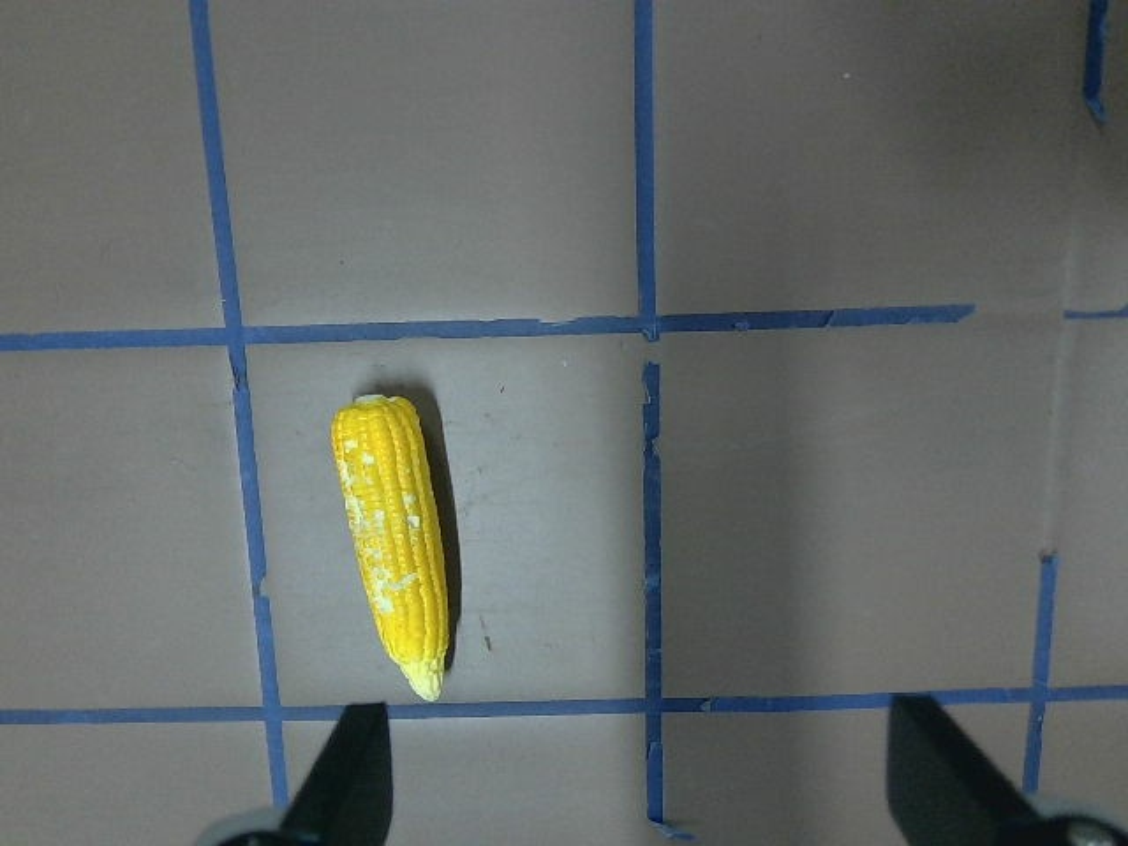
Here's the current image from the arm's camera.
With the gripper opened to 4in, will the corn at x=378, y=436 fit between the fingers? True or false? True
